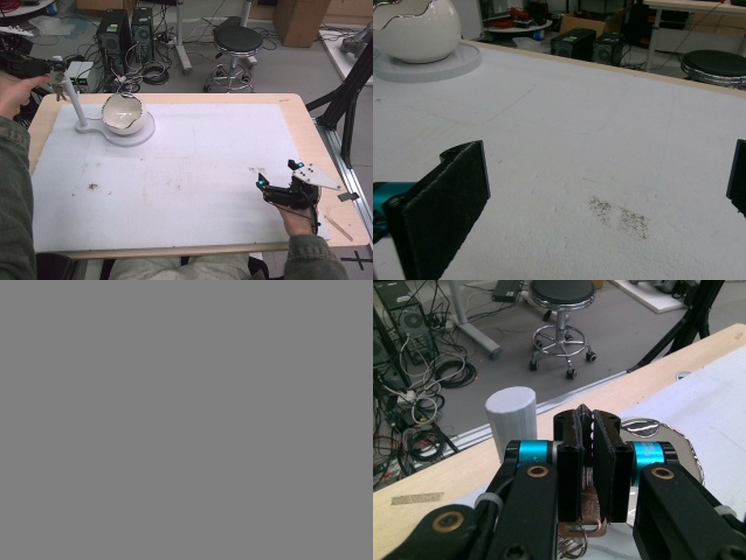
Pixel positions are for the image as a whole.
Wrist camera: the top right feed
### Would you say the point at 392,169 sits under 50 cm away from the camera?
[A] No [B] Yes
B

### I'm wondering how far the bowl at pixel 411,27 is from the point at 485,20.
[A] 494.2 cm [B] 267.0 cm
B

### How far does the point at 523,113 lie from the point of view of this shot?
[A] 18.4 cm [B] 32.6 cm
B

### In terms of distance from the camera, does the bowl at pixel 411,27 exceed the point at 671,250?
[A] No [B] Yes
B

